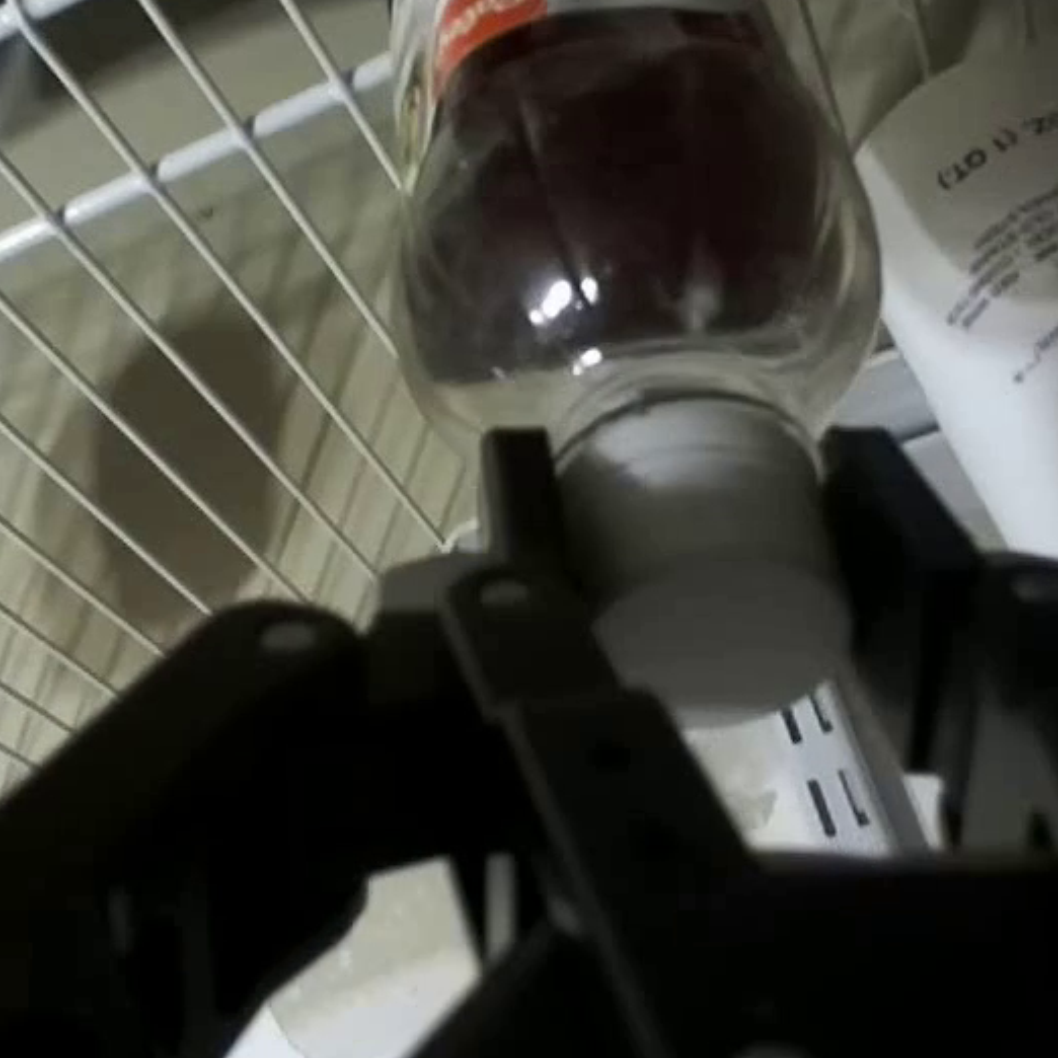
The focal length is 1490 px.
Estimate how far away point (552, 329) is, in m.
0.173
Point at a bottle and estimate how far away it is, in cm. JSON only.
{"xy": [637, 258], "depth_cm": 17.0}
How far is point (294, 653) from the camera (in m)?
0.115
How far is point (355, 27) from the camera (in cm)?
32.5
